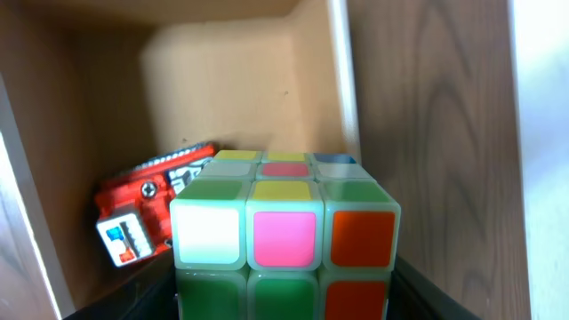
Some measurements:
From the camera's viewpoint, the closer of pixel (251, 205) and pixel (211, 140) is pixel (251, 205).
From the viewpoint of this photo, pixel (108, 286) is twenty-one centimetres away.
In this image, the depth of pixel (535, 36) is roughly thirty centimetres.
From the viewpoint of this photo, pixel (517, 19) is thirty-two centimetres away.
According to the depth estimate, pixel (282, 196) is seven centimetres from the camera.
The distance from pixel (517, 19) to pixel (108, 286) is forty-seven centimetres.
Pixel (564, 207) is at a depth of thirty-three centimetres.
